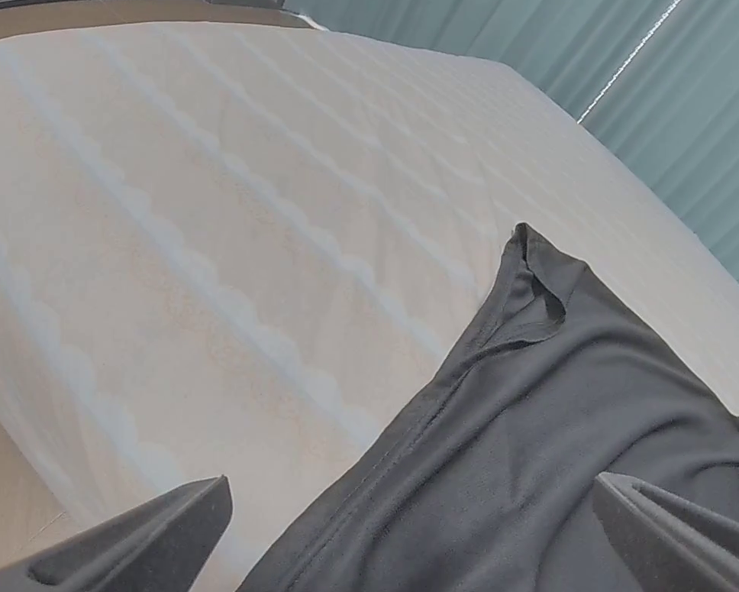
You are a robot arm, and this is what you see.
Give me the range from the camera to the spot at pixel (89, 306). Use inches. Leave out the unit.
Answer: 6.5
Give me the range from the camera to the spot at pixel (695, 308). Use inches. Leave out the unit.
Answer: 21.5
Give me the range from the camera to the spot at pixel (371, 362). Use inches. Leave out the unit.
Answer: 8.3
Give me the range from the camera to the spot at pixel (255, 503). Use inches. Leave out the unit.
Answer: 5.9
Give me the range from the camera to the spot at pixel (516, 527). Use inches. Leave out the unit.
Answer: 6.8
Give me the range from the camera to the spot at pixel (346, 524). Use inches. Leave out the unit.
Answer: 6.0
